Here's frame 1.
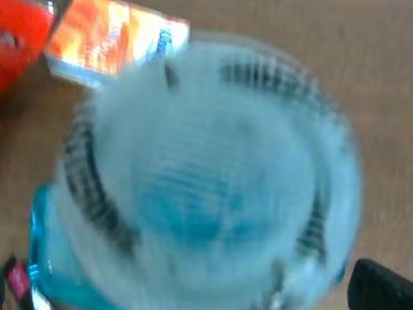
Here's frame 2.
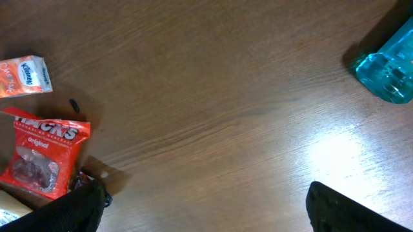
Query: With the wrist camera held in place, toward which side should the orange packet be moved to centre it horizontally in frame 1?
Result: Right.
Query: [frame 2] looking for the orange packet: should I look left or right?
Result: Left.
